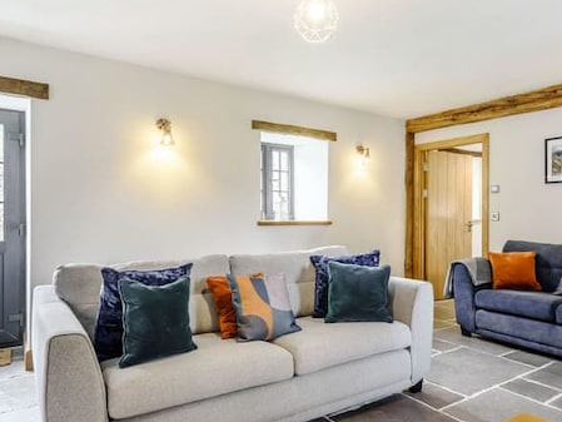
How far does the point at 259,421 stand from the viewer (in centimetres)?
216

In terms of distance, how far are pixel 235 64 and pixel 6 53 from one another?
1723 millimetres

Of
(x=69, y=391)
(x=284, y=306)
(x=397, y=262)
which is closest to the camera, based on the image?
(x=69, y=391)

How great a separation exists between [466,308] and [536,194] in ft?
4.94

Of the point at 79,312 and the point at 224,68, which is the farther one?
the point at 224,68

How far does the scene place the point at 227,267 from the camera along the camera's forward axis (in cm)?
283

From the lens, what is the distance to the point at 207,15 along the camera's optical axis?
293cm

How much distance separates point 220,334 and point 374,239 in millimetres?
3364

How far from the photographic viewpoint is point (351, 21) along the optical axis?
292 centimetres

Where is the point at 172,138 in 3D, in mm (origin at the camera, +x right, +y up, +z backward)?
(-996, 669, -4068)

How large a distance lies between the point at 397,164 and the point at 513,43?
8.65 ft

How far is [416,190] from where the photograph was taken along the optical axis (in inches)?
227

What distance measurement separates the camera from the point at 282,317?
2534mm

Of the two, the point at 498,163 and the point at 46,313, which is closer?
the point at 46,313

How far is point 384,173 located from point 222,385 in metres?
4.14

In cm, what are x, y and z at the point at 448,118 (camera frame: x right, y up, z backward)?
(209, 115, -525)

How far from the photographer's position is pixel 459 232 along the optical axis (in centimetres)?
609

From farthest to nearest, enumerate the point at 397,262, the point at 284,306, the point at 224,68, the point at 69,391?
the point at 397,262 > the point at 224,68 > the point at 284,306 > the point at 69,391

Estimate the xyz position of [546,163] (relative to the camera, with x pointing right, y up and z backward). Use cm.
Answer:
(278, 50, -435)

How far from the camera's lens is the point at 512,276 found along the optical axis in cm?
394

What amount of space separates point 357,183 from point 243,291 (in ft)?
10.4

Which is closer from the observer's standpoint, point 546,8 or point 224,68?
point 546,8

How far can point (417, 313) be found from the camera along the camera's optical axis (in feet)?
9.12
